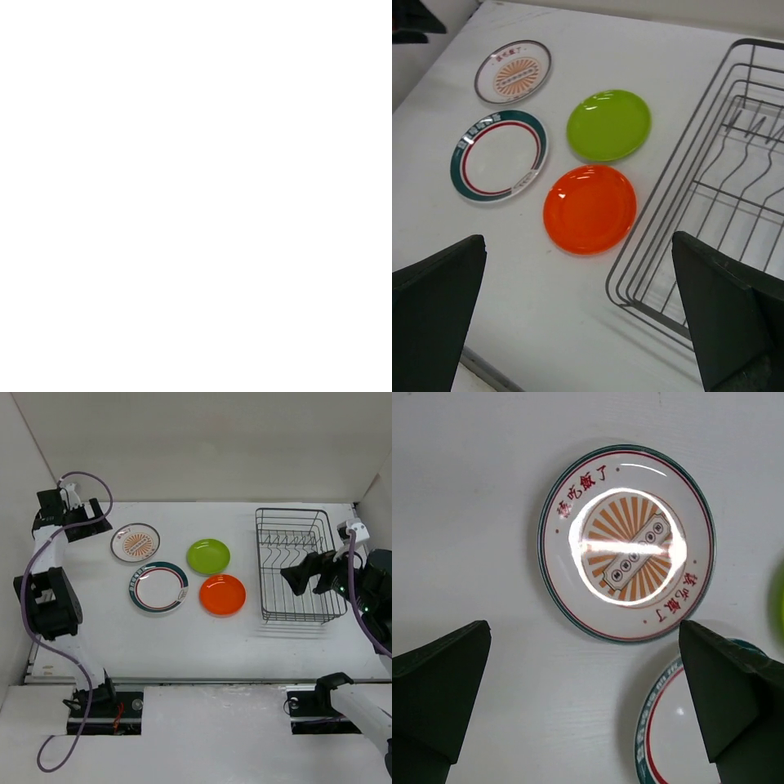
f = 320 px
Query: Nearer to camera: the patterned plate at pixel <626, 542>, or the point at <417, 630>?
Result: The point at <417, 630>
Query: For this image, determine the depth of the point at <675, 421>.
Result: ~313 mm
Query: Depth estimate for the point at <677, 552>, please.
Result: ~321 mm
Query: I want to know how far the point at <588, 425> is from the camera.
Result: ~284 mm
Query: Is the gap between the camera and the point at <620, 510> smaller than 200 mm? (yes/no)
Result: No
